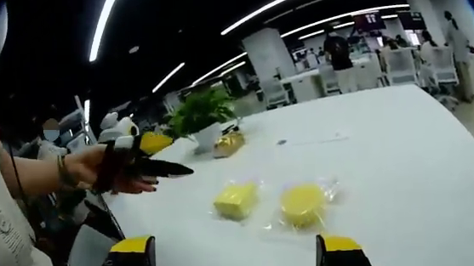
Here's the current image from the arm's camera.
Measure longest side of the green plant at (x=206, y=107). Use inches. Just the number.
14.4

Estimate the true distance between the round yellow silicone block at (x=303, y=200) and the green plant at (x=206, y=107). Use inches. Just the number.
28.9

